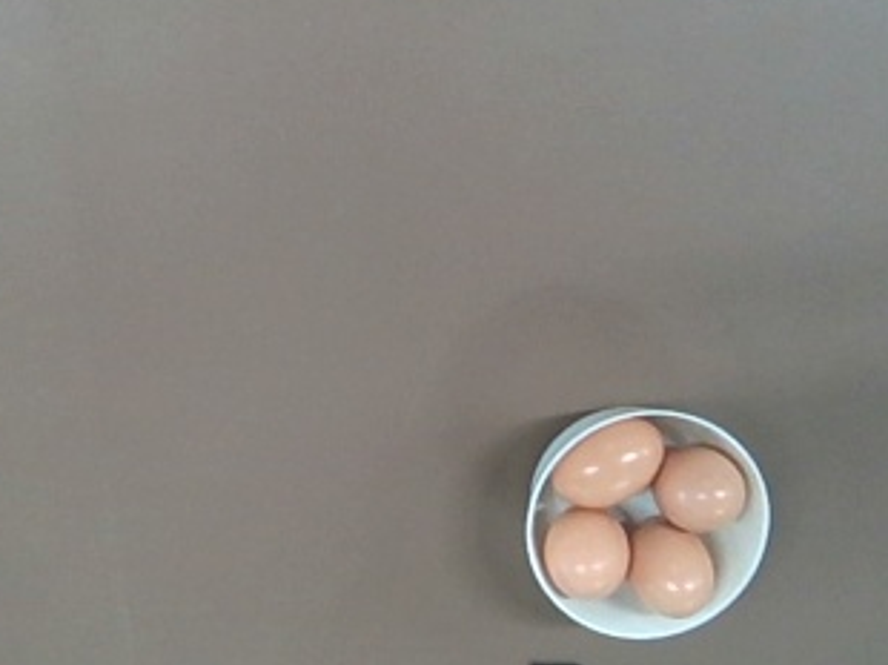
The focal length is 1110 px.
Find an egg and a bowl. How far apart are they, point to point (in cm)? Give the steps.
Egg: at (700, 491), depth ≈ 53.7 cm
Bowl: at (740, 543), depth ≈ 55.0 cm
Offset across the image ≈ 3.8 cm
Depth offset = 55.0 - 53.7 = 1.3 cm
Straight-line distance = √(offset across the image² + depth offset²) = √(3.8² + 1.3²) = 4.0 cm
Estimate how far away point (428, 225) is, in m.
0.563
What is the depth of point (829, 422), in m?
0.578
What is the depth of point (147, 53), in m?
0.550
